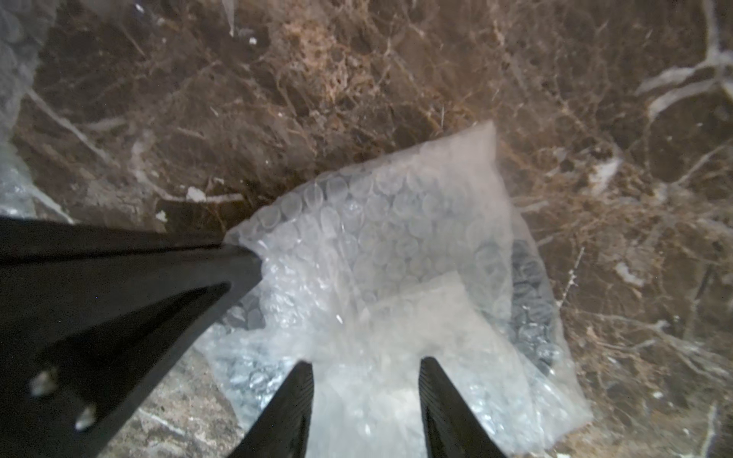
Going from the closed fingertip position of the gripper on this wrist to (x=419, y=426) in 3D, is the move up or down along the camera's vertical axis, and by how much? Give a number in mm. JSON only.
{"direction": "down", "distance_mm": 42}

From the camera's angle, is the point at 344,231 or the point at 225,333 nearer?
the point at 344,231

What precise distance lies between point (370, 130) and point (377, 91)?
0.57 inches

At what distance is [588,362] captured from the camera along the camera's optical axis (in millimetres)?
130

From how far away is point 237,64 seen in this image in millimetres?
108

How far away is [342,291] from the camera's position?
0.369 ft

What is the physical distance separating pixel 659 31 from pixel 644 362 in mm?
137

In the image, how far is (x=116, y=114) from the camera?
0.118 metres

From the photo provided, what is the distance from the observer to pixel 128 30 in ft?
0.356

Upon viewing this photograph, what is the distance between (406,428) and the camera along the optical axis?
0.129 meters

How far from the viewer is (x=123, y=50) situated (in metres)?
0.111

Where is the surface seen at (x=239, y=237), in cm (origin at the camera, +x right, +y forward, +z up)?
(-5.2, 10.6, -0.4)

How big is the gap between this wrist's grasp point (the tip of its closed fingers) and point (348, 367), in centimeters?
3.1

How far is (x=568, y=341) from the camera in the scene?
12.8cm

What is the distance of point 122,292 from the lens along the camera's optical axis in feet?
0.228

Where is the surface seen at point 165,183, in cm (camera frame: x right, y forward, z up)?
(-9.7, 12.5, 2.0)

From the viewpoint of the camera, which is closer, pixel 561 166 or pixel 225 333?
pixel 561 166

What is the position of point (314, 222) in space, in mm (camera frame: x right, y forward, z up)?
(-20, 103, 2)

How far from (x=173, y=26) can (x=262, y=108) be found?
0.046 metres

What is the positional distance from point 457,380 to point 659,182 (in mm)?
116

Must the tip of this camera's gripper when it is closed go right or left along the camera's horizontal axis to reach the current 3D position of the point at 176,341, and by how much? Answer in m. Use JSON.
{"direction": "left", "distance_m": 0.068}

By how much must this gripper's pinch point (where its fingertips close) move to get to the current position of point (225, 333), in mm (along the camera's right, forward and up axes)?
(-70, 33, 1)

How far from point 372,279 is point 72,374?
0.313 feet

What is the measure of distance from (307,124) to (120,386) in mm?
109

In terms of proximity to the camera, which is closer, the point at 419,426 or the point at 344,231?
the point at 344,231
